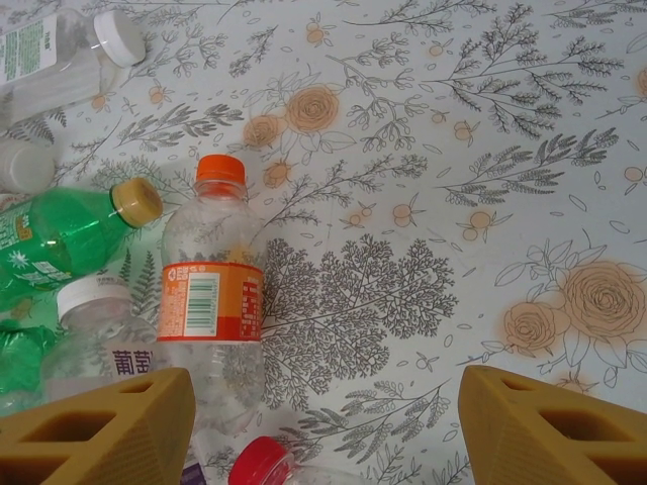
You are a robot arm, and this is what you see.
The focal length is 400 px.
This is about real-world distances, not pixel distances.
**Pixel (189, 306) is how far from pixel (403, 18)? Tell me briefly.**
Going straight from pixel (403, 18) to pixel (189, 306) covers 25.4 cm.

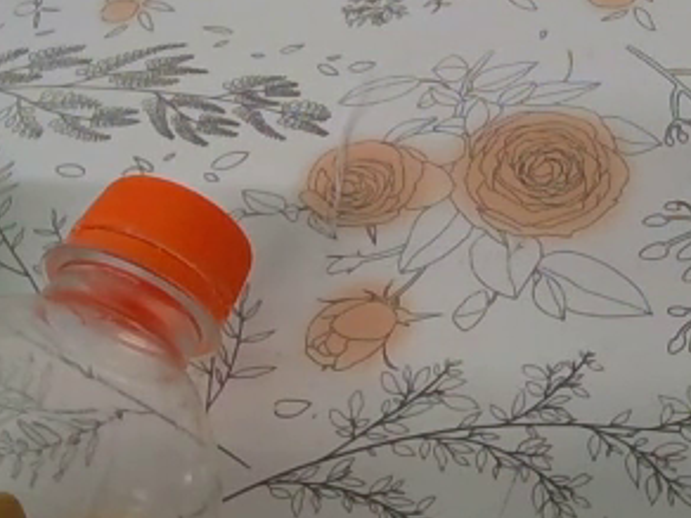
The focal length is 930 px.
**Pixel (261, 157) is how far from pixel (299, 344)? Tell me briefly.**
Going straight from pixel (299, 344) to pixel (261, 157) covers 5.5 cm.

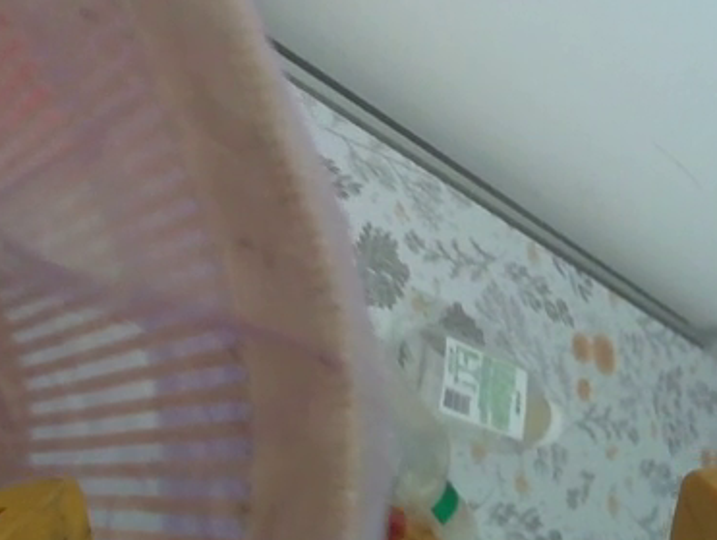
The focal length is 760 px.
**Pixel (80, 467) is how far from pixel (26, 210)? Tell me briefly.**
Going straight from pixel (26, 210) to pixel (80, 467) covers 6.1 cm.

